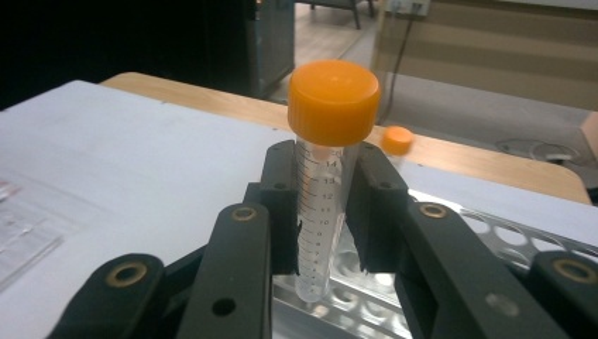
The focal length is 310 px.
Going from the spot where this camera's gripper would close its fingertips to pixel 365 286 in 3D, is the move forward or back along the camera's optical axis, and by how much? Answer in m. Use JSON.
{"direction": "forward", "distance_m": 0.066}

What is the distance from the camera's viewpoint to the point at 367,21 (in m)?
3.411

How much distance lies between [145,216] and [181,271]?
28.1 centimetres

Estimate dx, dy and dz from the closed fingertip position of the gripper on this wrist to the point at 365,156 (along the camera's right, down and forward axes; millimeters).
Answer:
(10, -10, -26)

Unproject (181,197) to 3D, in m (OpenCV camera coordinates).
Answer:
(-0.129, 0.030, 0.335)

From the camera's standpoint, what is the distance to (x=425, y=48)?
4.370 ft

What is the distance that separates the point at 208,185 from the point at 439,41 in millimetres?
1301

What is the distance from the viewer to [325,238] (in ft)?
0.300

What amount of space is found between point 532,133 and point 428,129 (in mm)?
582

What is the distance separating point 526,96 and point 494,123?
1.785 ft

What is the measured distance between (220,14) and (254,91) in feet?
1.407

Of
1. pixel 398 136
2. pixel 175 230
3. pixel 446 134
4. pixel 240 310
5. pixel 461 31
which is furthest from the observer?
pixel 446 134

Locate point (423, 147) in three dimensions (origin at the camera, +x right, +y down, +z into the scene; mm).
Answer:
(182, -32, 445)

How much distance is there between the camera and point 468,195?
34.3 centimetres

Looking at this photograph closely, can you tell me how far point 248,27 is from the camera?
56.59 inches

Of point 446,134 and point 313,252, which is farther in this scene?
point 446,134

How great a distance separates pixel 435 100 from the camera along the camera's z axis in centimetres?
196.9

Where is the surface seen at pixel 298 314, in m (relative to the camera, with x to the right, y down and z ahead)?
(0.000, 0.113, 0.239)

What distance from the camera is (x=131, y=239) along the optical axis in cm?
29.1

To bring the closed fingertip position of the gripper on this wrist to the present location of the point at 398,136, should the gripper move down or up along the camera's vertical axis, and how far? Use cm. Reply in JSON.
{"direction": "up", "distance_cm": 2.8}

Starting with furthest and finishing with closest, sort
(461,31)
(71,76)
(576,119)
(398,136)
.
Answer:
(576,119)
(461,31)
(71,76)
(398,136)

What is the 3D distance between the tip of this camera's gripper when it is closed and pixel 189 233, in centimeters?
22.4

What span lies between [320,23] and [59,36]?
2781 millimetres

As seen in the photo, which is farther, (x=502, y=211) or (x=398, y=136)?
(x=502, y=211)

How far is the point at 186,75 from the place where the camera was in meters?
1.465

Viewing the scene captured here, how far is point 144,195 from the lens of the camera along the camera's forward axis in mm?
335

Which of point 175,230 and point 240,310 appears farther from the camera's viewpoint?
point 175,230
